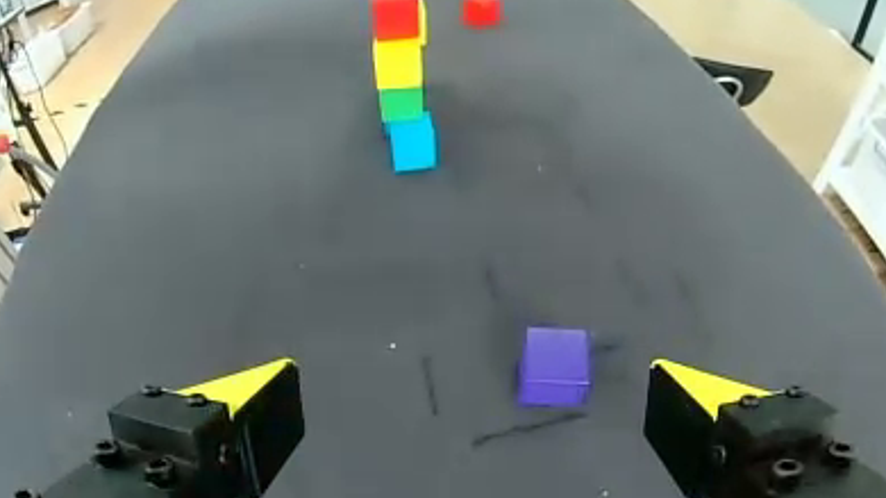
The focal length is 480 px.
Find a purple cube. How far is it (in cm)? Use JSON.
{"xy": [557, 362], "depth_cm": 20.9}
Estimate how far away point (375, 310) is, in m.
0.260
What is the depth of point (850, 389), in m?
0.218
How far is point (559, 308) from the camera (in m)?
0.265
